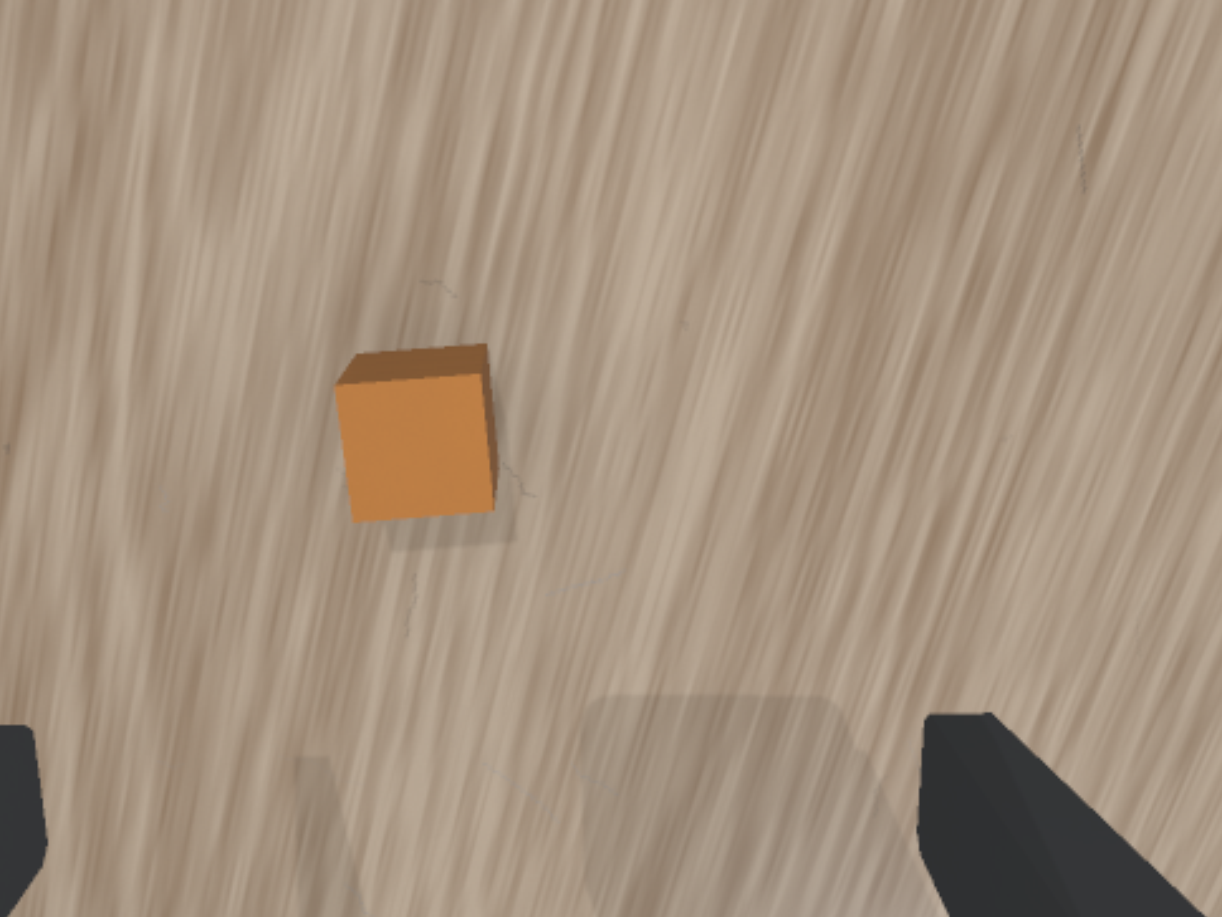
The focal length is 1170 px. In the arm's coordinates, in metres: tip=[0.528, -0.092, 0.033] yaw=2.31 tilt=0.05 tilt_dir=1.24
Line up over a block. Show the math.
Block: pixel (417, 433)
Going straight down, the gripper lands at: (507, 486)
Offset right in the image ≈ -0.014 m
Offset up in the image ≈ 0.018 m
Image right, in the arm's axes = (cos(yaw), sin(yaw)) = (cos(2.31), sin(2.31)) = (-0.674, 0.739)
Image up, in the arm's axes = (-sin(yaw), cos(yaw)) = (-0.739, -0.674)
Move = offset right × image right + offset up × image up = -0.014 × (-0.674, 0.739) + 0.018 × (-0.739, -0.674) = (-0.004, -0.022) m
Goal = tip + move = (0.528, -0.092) + (-0.004, -0.022) = (0.524, -0.114) m
Distance to move = √((-0.004)² + (-0.022)²) = 0.022 m
Lined up before the move (within 0.02 m)? 0.022 ≥ 0.02, so no
